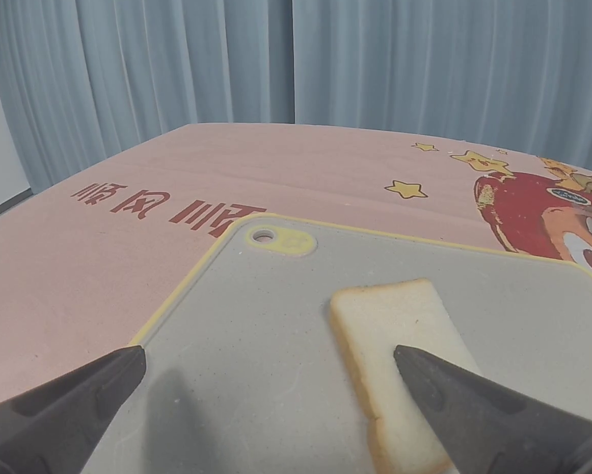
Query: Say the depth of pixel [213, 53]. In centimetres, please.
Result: 86.3cm.
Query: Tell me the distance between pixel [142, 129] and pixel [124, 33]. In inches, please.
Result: 19.5in.
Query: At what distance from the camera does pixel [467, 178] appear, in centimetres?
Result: 25.8cm.
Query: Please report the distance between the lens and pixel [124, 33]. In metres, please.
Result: 0.879m.
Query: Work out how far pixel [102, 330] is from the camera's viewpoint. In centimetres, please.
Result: 10.7cm.
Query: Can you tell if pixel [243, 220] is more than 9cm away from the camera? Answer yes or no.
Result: Yes.
